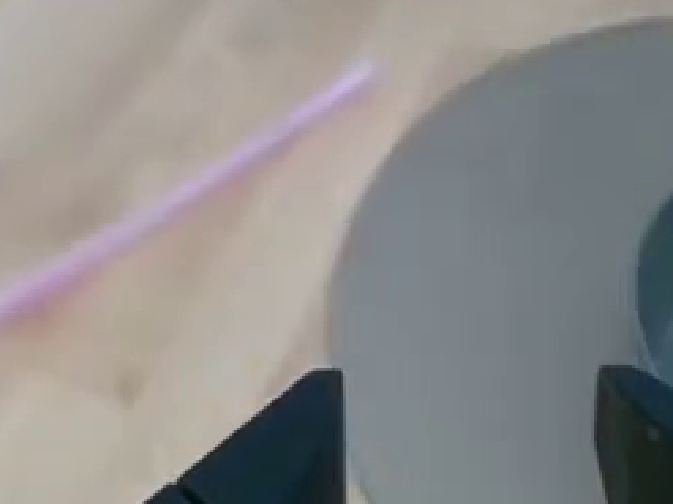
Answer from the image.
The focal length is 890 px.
Would point (358, 4) be farther from the viewpoint than point (205, 431)?
1) Yes
2) No
Answer:
1) Yes
please estimate depth for point (415, 475)
1) 31.3 cm
2) 61.8 cm
Answer:
1) 31.3 cm
Say how far point (374, 110) is from point (241, 303).
1) 12.8 cm
2) 25.0 cm
Answer:
1) 12.8 cm
Which is nearest the camera out of point (617, 55) and point (241, 303)?
1) point (241, 303)
2) point (617, 55)
Answer:
1) point (241, 303)
How far into the scene is point (374, 110), counting from the camera?
1) 22.0 cm
2) 43.7 cm
3) 11.0 cm
Answer:
2) 43.7 cm
